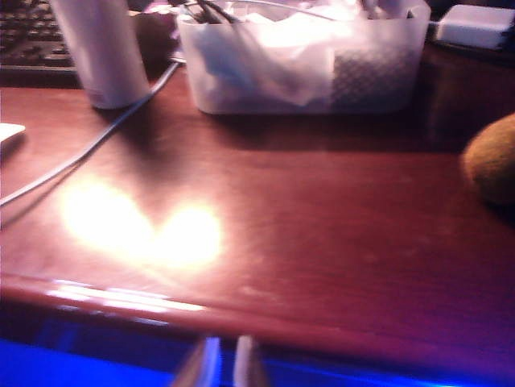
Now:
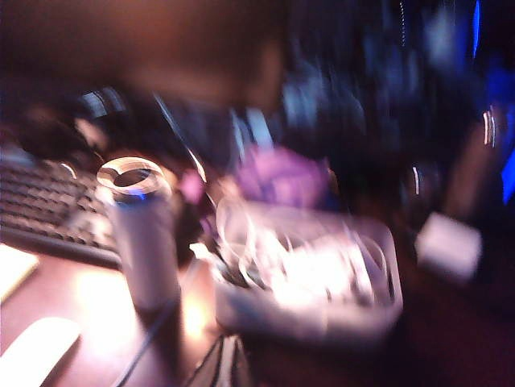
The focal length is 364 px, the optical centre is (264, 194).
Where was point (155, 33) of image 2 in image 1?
out of view
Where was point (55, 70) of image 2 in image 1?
out of view
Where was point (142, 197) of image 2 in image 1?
out of view
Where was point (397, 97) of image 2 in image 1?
out of view
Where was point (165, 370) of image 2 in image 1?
[134, 149]
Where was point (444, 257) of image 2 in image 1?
[470, 30]
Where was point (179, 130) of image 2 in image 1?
out of view
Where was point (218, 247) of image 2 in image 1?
[183, 2]
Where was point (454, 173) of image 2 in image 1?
out of view
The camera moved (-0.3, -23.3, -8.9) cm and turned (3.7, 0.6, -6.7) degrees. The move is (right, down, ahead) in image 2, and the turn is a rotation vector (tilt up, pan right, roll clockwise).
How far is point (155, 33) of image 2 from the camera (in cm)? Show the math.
Same point in image 1: out of view, so can't triangulate
Estimated depth ~ 60.4 cm
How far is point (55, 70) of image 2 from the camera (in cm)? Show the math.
Same point in image 1: out of view, so can't triangulate
Estimated depth ~ 69.6 cm
